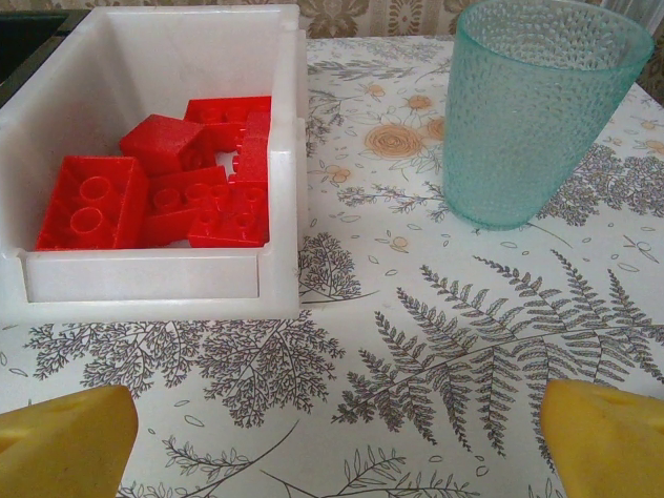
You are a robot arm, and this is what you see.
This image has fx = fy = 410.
Query: Tell me by how much point [592, 296] is farther from the camera than the bumpy blue-green plastic cup at [537, 106]. Give it in inches.
Result: 1.5
Query: Tell me by how much point [229, 132] is farther from the camera than point [256, 149]. Give it in inches.
Result: 1.3
Query: Tell me by how much the black bin at [17, 44] is farther from the camera than point [253, 475]. Give it in inches.
Result: 3.7
Query: Tell me by how much point [546, 254] is farther from the camera than point [559, 100]. Give it in inches.
Result: 2.4
Query: Guess how far point [137, 354] is from the lens. Give it in inches.
Result: 7.2
Query: Quick check: how far is point [559, 100] from the bumpy blue-green plastic cup at [537, 106] in inches?
Result: 0.3
